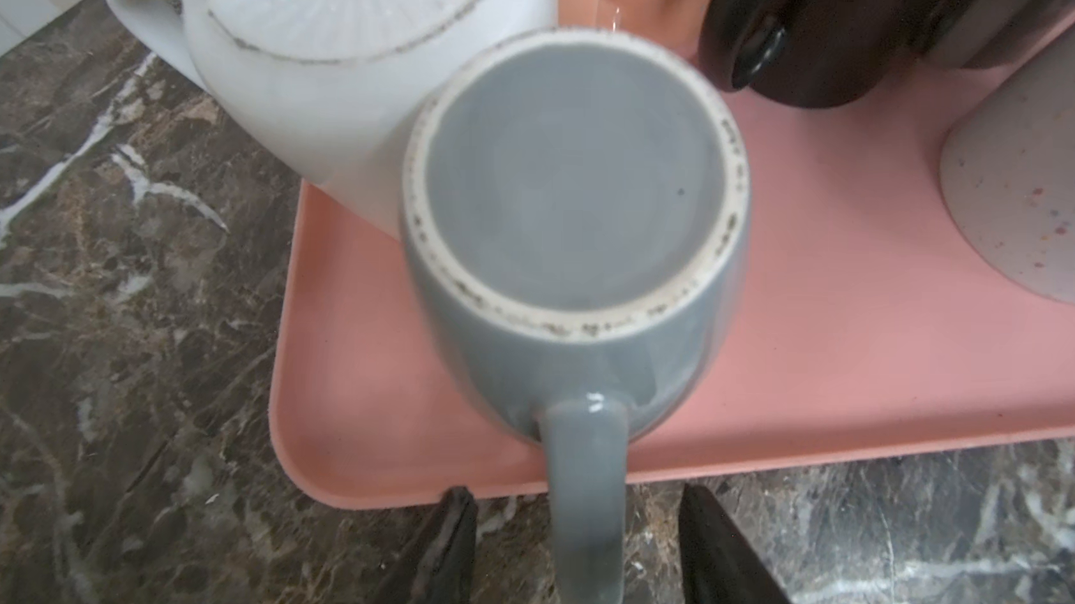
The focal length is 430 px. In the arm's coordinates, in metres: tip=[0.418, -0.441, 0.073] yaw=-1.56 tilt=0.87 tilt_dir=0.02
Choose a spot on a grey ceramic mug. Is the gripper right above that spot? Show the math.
Grey ceramic mug: at (576, 222)
Spot straight below the gripper: (574, 514)
Error right in the picture ≈ 0.001 m
Error up in the picture ≈ 0.040 m
Picture right, in the arm's axes = (cos(yaw), sin(yaw)) = (cos(-1.56), sin(-1.56)) = (0.011, -1.000)
Picture up, in the arm's axes = (-sin(yaw), cos(yaw)) = (1.000, 0.011)
Move = error right * picture right + error up * picture up = 0.001 * (0.011, -1.000) + 0.040 * (1.000, 0.011) = (0.040, -0.001) m
New position = tip + move = (0.418, -0.441) + (0.040, -0.001) = (0.458, -0.442) m
Length of the move = sqrt(0.040^2 + (-0.001)^2) = 0.040 m
Lined up (within 0.02 m)? 0.040 >= 0.02, so no
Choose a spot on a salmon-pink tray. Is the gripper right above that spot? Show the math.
Salmon-pink tray: at (887, 353)
Spot straight below the gripper: (574, 514)
Error right in the picture ≈ 0.114 m
Error up in the picture ≈ 0.043 m
Picture right, in the arm's axes = (cos(yaw), sin(yaw)) = (cos(-1.56), sin(-1.56)) = (0.011, -1.000)
Picture up, in the arm's axes = (-sin(yaw), cos(yaw)) = (1.000, 0.011)
Move = error right * picture right + error up * picture up = 0.114 * (0.011, -1.000) + 0.043 * (1.000, 0.011) = (0.044, -0.114) m
New position = tip + move = (0.418, -0.441) + (0.044, -0.114) = (0.462, -0.555) m
Length of the move = sqrt(0.044^2 + (-0.114)^2) = 0.122 m
Lined up (within 0.02 m)? 0.122 >= 0.02, so no
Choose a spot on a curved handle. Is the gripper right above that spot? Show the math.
Curved handle: at (585, 427)
Spot straight below the gripper: (574, 514)
Error right in the picture ≈ 0.002 m
Error up in the picture ≈ 0.014 m
Picture right, in the arm's axes = (cos(yaw), sin(yaw)) = (cos(-1.56), sin(-1.56)) = (0.011, -1.000)
Picture up, in the arm's axes = (-sin(yaw), cos(yaw)) = (1.000, 0.011)
Move = error right * picture right + error up * picture up = 0.002 * (0.011, -1.000) + 0.014 * (1.000, 0.011) = (0.014, -0.002) m
New position = tip + move = (0.418, -0.441) + (0.014, -0.002) = (0.432, -0.443) m
Length of the move = sqrt(0.014^2 + (-0.002)^2) = 0.014 m
Lined up (within 0.02 m)? 0.014 < 0.02, so yes
